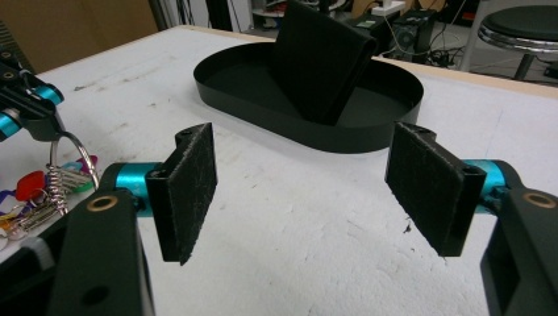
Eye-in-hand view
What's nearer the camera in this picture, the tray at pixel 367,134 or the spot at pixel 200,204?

The spot at pixel 200,204

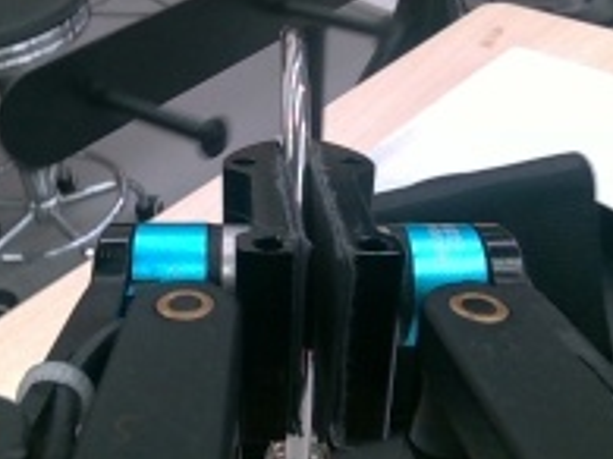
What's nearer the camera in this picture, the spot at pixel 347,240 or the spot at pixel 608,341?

The spot at pixel 347,240

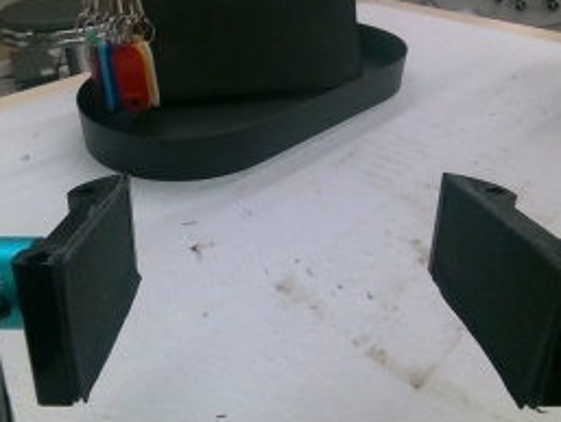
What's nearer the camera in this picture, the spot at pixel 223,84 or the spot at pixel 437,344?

The spot at pixel 437,344

